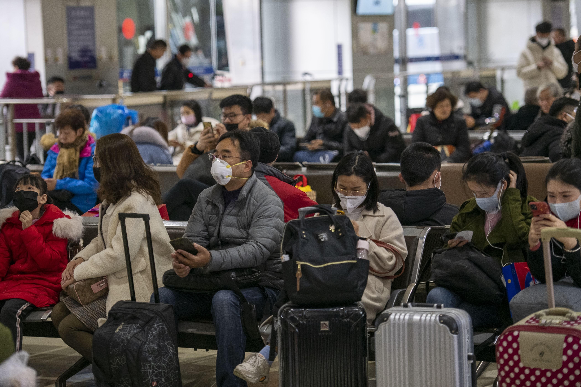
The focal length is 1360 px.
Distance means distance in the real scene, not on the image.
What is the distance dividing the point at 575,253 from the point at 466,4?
29433 millimetres

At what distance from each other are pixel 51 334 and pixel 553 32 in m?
16.1

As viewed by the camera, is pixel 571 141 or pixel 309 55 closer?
pixel 571 141

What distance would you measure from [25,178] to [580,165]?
3666 mm

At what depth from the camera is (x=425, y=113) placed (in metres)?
18.6

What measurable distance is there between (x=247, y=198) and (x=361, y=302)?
1.11 metres

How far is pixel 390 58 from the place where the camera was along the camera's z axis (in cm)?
3181

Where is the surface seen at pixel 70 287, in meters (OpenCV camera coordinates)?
(-1.22, 0.52, 7.57)

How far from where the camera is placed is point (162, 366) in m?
6.62

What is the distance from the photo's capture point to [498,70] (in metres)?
25.8

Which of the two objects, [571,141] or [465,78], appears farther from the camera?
[465,78]

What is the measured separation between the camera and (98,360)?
22.1 ft

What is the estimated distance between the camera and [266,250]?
7066mm

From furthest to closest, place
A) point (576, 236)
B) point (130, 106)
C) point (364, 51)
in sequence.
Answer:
point (364, 51), point (130, 106), point (576, 236)

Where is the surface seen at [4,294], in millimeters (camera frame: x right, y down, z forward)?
(-1662, 588, 7922)

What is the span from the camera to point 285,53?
32562mm

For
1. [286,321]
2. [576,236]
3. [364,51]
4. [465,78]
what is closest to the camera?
[576,236]

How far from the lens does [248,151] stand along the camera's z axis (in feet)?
24.8

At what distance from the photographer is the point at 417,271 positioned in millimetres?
7074

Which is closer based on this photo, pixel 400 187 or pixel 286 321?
pixel 286 321

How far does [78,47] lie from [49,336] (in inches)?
803

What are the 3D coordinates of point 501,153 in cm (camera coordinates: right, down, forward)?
(109, -21, 701)

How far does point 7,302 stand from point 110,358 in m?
1.43
